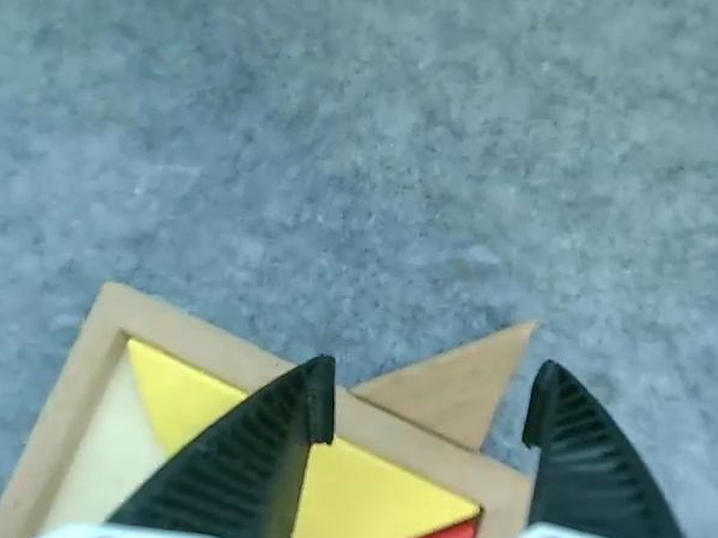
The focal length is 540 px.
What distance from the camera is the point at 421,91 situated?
152 mm

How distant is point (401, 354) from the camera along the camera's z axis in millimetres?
143

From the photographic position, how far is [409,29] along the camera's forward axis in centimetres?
15.4

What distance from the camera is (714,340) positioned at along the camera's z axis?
13.5 cm

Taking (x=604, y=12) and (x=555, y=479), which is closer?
(x=555, y=479)

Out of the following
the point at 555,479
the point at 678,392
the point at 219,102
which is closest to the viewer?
the point at 555,479

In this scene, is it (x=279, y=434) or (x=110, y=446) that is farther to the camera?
(x=110, y=446)

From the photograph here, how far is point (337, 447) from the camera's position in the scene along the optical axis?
13.3 cm

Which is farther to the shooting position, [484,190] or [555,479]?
[484,190]

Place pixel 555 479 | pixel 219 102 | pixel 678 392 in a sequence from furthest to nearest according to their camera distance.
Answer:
pixel 219 102, pixel 678 392, pixel 555 479

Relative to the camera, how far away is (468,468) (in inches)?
5.11

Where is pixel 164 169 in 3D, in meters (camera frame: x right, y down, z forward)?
(-0.055, -0.028, 0.156)

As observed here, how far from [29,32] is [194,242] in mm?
85

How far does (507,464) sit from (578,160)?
0.268 ft

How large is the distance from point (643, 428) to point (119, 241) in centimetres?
14.7

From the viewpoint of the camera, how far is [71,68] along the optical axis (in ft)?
0.536

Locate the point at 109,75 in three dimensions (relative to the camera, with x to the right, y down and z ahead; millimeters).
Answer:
(-73, -57, 162)

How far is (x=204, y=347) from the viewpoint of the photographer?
0.141 metres

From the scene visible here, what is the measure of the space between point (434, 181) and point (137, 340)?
8.9 centimetres

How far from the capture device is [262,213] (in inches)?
5.98

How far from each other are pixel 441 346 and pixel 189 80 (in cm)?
10.4

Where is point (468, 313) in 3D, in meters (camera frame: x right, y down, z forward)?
(0.029, 0.012, 0.143)
